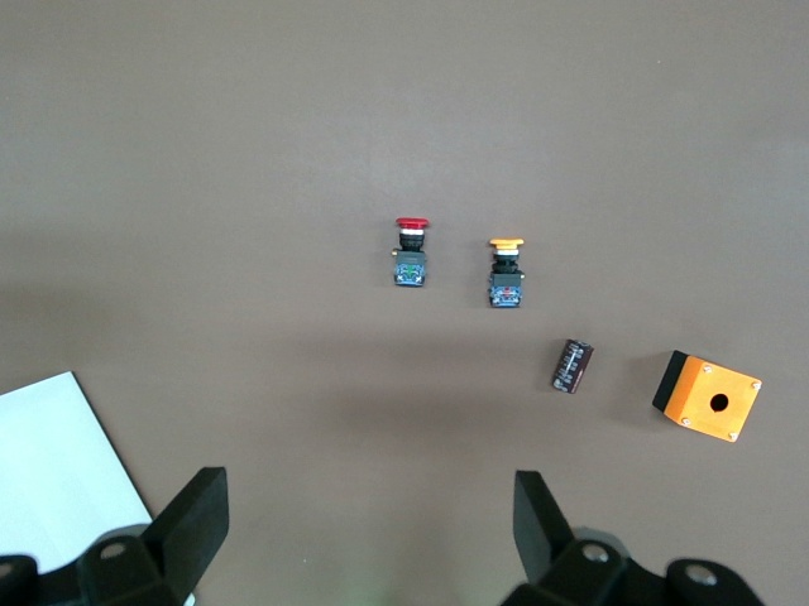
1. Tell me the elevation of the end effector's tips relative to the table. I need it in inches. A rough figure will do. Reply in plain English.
The tips are 17 in up.
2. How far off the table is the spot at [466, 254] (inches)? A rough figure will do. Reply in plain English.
It's 0 in up.
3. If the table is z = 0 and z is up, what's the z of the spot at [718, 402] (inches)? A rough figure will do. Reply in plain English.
Its height is 2 in.
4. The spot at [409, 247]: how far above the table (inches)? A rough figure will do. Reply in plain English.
It's 1 in up.
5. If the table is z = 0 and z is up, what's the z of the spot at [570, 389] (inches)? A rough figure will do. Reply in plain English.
It's 1 in up.
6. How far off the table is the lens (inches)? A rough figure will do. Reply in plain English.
The camera is at 23 in.
